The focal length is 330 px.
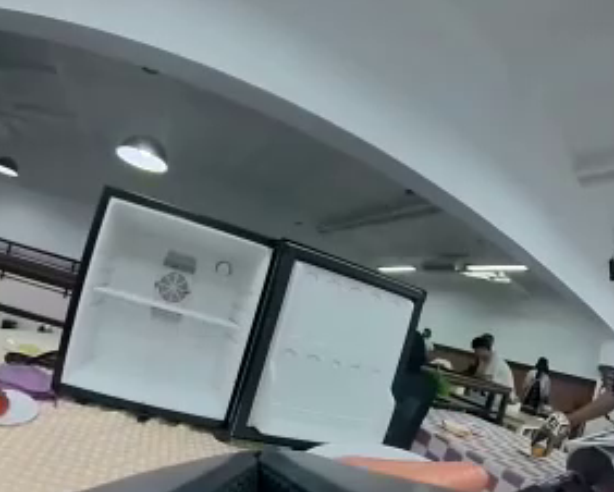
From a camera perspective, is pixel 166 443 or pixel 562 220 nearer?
pixel 166 443

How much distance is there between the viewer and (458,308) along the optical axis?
17.554 feet

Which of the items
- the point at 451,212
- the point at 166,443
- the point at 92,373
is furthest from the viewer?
the point at 451,212

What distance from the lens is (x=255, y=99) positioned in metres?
1.59

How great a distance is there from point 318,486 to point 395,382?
0.74 m

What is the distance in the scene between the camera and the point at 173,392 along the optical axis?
2.180ft

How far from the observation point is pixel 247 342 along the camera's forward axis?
25.86 inches

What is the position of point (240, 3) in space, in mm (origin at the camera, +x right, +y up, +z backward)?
(-305, 1274, -1520)

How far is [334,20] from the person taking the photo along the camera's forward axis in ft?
5.73

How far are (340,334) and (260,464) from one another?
2.058 feet

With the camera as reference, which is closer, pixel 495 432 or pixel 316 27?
pixel 495 432

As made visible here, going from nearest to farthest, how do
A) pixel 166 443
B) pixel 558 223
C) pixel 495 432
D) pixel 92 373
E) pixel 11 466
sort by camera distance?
pixel 11 466, pixel 166 443, pixel 92 373, pixel 495 432, pixel 558 223

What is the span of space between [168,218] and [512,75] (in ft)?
9.45

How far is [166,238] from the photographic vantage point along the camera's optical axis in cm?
79.7

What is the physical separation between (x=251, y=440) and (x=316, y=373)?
0.21m

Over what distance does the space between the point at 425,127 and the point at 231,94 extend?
46.26 inches

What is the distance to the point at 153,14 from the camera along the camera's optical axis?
1315 mm

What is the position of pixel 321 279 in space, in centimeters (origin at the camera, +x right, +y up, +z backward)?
(3.0, -7.1, -69.0)

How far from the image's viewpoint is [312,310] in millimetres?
677

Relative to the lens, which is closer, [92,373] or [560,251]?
[92,373]

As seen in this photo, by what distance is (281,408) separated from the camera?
2.077 ft

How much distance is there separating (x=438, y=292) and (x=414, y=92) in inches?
162.78

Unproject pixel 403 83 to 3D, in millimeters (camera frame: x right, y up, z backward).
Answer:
(599, 991, -1936)
